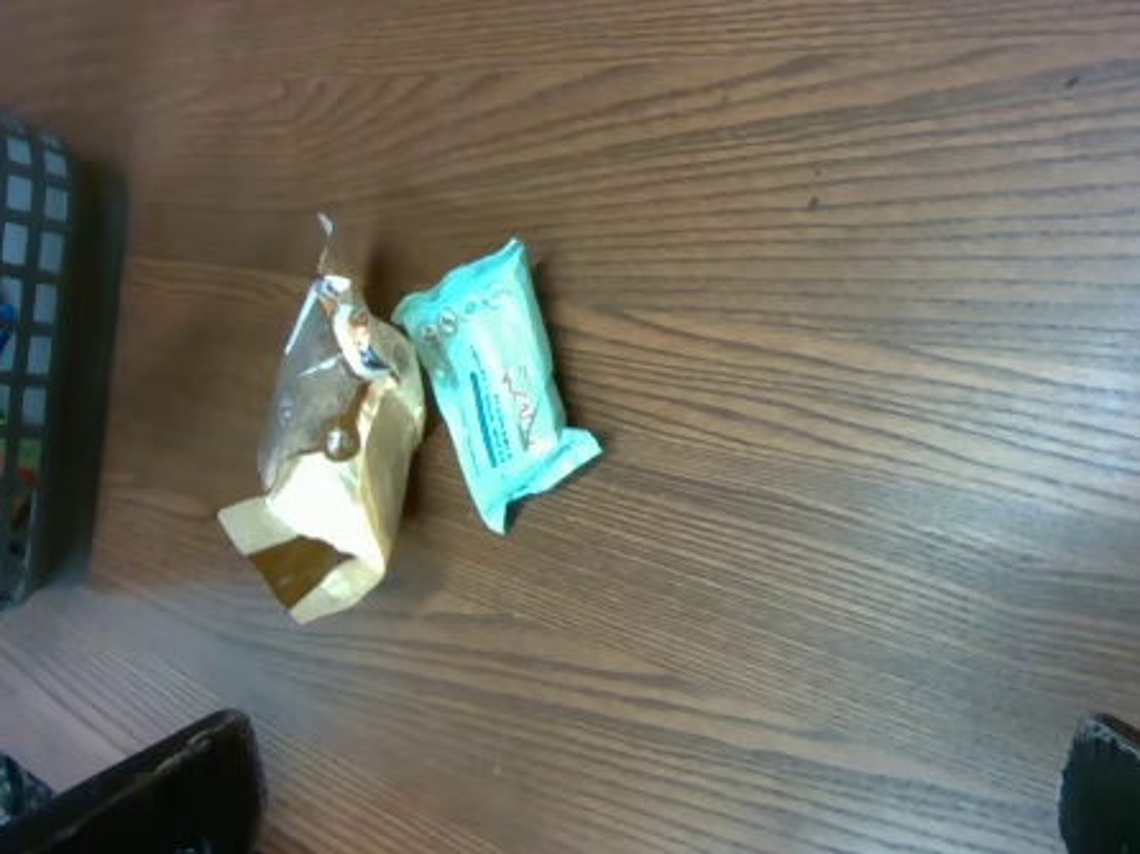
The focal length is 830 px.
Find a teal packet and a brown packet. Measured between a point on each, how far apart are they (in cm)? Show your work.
Teal packet: pixel (474, 326), depth ≈ 40.7 cm
Brown packet: pixel (315, 530), depth ≈ 42.0 cm
Difference in the image plane ≈ 13.2 cm
Depth difference = 42.0 − 40.7 = 1.3 cm
Distance = √(difference in the image plane² + depth difference²) = √(13.2² + 1.3²) = 13.3 cm
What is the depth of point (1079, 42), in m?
0.309
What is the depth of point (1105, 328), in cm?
30.1
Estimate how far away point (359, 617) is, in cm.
48.9
